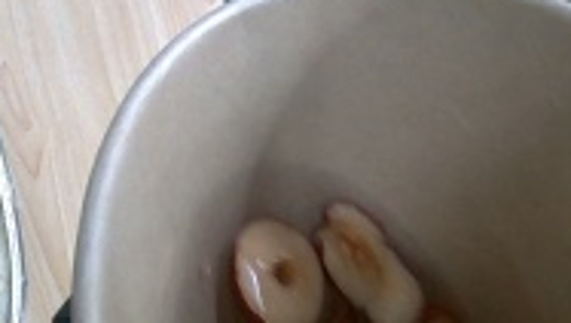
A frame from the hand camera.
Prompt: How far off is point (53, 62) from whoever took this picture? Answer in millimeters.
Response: 379 millimeters

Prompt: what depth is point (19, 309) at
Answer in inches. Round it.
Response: 7 inches

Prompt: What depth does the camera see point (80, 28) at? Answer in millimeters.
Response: 401 millimeters

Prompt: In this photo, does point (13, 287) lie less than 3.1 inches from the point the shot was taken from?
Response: No

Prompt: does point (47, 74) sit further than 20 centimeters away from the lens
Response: Yes

